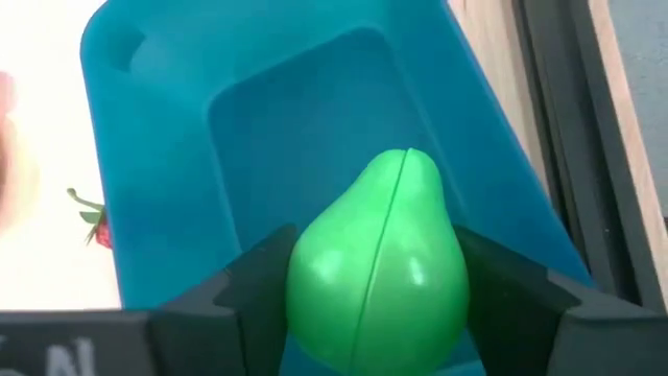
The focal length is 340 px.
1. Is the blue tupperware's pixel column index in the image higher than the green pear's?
No.
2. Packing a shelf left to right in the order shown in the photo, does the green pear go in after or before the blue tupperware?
After.
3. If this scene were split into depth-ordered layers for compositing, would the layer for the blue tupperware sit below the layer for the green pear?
Yes.
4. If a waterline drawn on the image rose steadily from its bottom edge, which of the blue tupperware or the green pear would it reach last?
The blue tupperware.
